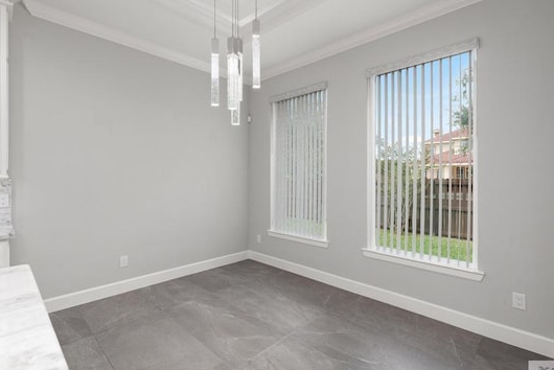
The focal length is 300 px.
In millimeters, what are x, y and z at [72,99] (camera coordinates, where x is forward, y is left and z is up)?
(2898, 2007, 839)

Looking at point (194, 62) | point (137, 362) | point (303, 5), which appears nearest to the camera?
point (137, 362)

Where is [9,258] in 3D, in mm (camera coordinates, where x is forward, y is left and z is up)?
(2597, 2312, -633)

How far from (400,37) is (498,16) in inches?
30.5

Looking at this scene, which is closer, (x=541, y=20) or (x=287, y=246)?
(x=541, y=20)

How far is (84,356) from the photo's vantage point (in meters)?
2.18

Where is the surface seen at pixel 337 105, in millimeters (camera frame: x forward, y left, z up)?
(3459, -687, 926)

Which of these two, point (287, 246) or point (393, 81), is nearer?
point (393, 81)

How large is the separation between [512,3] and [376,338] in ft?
9.20

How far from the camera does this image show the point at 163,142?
11.8 ft

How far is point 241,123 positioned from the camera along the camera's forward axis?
14.7ft

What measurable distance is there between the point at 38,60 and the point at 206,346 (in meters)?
2.91

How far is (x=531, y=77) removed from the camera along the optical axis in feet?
7.37

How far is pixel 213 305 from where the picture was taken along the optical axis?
303cm

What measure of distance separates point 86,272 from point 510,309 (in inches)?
149

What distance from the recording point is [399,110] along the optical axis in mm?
2991

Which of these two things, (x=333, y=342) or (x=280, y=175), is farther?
(x=280, y=175)

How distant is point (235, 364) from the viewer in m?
2.13

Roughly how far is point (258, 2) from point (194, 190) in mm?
2318

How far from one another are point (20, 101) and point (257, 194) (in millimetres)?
2870

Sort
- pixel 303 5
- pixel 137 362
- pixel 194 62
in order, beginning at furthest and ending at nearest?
pixel 194 62 > pixel 303 5 > pixel 137 362

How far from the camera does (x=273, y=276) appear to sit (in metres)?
3.87

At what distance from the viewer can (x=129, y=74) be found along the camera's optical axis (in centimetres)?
328
